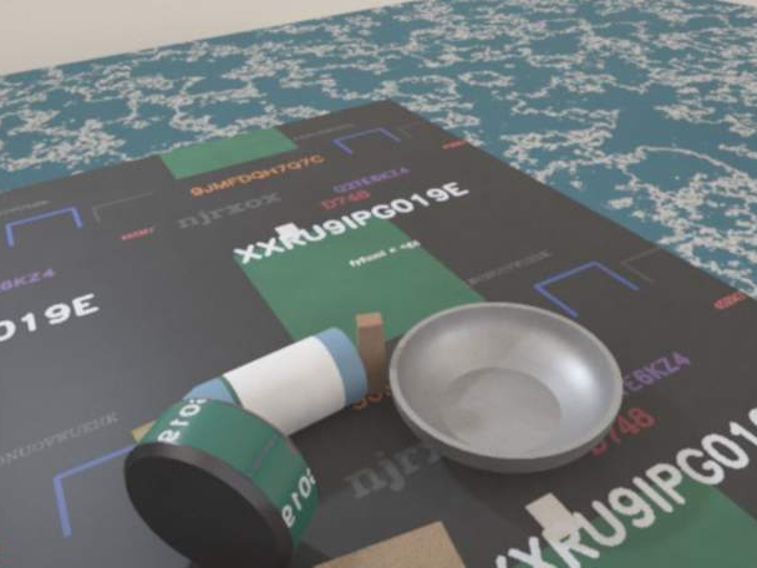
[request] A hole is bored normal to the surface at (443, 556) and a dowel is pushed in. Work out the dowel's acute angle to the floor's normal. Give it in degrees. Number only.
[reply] 0
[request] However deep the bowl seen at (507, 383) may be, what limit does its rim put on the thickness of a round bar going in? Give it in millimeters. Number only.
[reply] 119
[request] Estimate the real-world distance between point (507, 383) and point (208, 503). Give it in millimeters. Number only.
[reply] 199
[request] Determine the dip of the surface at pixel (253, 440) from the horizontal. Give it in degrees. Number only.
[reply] 31
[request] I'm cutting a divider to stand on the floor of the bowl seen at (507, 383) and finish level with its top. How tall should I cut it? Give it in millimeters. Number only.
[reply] 29
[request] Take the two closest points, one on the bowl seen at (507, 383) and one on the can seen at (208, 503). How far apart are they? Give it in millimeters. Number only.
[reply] 65
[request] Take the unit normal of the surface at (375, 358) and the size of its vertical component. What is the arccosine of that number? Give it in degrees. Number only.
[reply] 90
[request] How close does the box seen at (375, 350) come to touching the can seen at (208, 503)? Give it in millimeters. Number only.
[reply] 98
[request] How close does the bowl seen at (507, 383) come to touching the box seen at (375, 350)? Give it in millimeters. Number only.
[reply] 5
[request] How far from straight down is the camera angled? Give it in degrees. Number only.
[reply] 55
